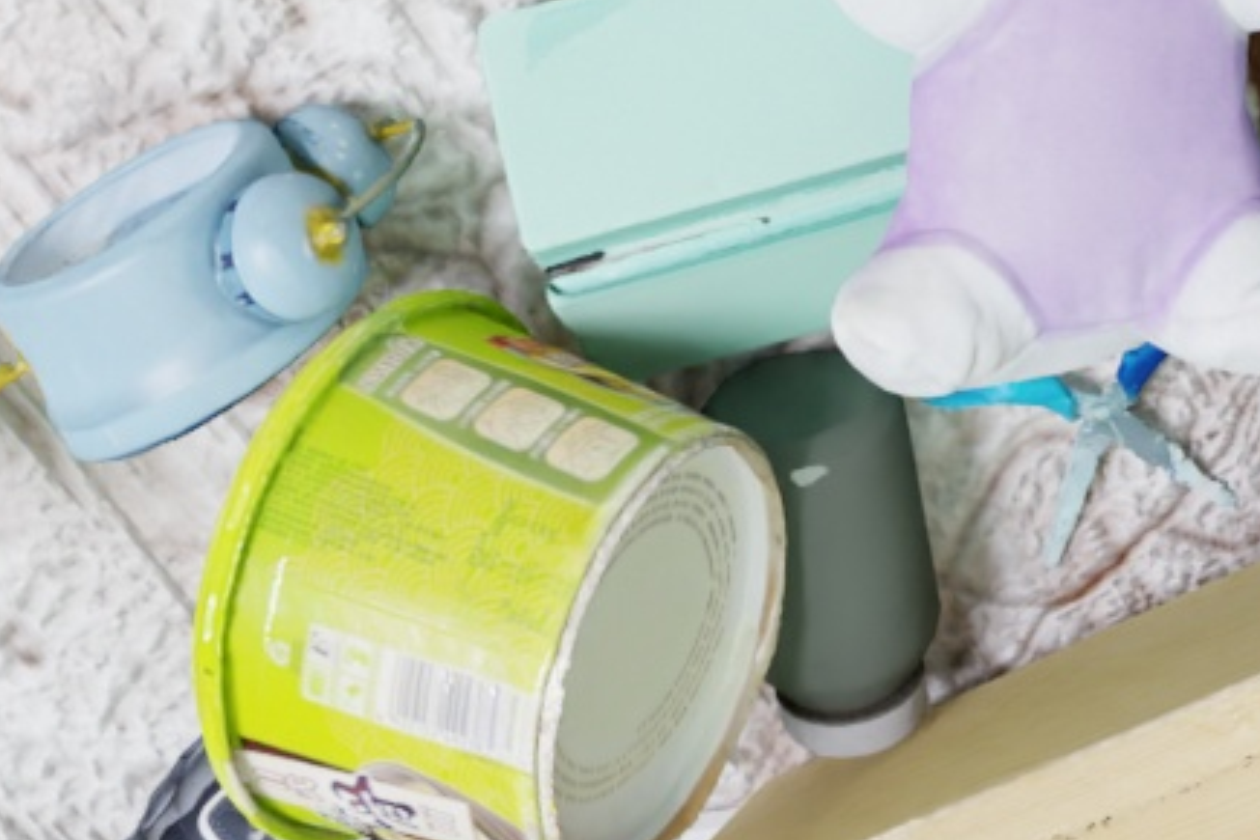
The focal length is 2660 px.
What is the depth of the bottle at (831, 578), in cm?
74.5
